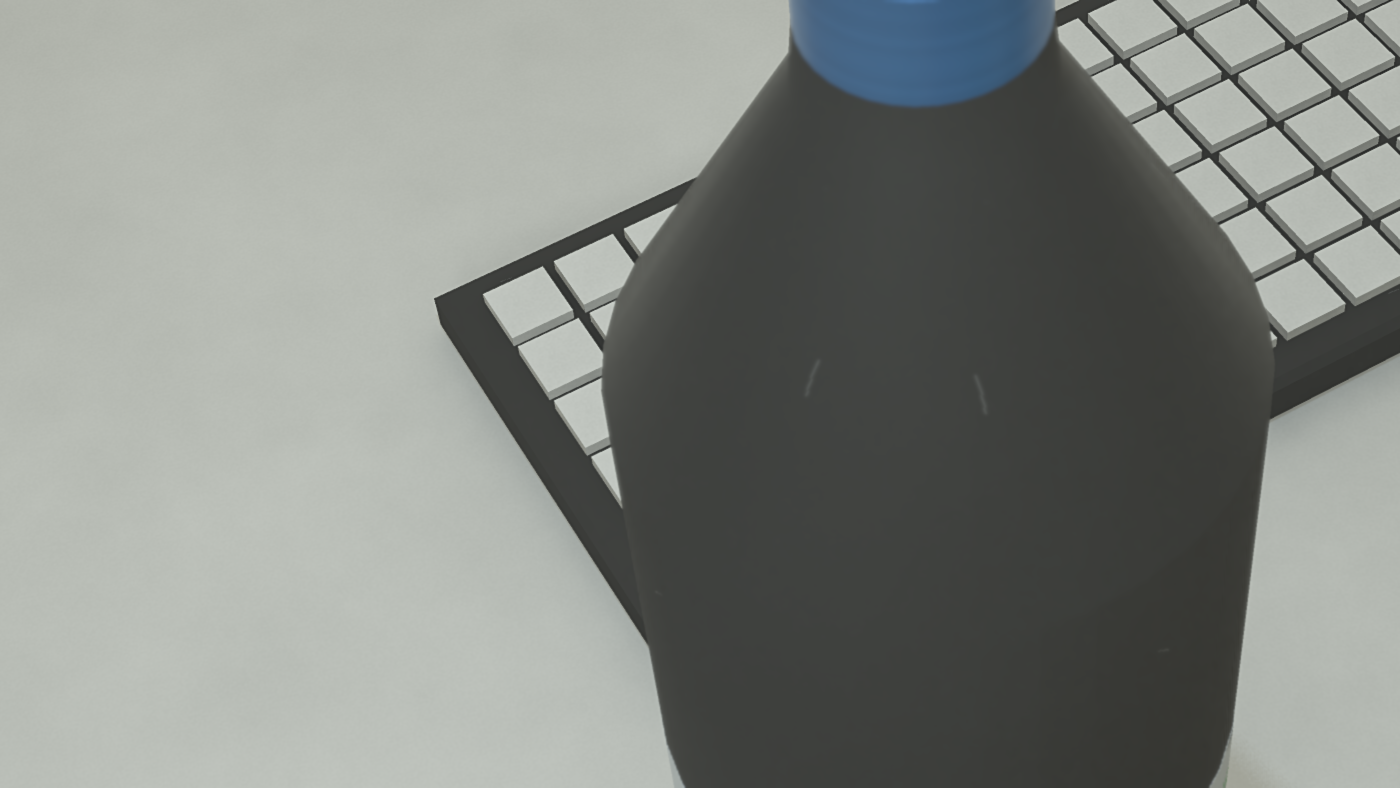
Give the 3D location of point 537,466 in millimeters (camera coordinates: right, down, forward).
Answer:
(-38, 17, 644)

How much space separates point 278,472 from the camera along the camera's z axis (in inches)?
25.93

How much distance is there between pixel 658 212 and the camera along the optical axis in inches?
26.77

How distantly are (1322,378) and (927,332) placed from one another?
13.25 inches

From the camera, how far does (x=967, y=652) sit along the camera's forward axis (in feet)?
1.123

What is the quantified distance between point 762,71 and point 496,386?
127 millimetres

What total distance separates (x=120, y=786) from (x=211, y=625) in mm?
44

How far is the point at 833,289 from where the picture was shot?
325 millimetres

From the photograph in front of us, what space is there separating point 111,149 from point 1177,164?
27.5 cm

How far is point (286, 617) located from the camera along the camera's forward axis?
0.633 metres

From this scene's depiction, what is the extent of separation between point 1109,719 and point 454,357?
335 mm

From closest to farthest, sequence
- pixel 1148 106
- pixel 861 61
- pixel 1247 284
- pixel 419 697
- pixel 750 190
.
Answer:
pixel 861 61, pixel 750 190, pixel 1247 284, pixel 419 697, pixel 1148 106

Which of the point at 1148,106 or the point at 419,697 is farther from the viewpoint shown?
the point at 1148,106

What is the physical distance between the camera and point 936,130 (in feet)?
1.019

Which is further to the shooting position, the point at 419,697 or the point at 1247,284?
the point at 419,697

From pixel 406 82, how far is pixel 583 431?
0.469 feet

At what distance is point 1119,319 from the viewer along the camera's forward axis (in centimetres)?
33.1

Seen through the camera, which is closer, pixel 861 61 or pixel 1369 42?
pixel 861 61

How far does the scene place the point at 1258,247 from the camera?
25.70 inches

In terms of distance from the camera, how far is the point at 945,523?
1.093 ft

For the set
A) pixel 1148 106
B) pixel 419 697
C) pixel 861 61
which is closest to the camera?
pixel 861 61

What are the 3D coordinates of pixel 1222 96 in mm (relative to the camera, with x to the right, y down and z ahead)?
(128, -73, 683)

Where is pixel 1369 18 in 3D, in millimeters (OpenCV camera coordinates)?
(167, -94, 695)
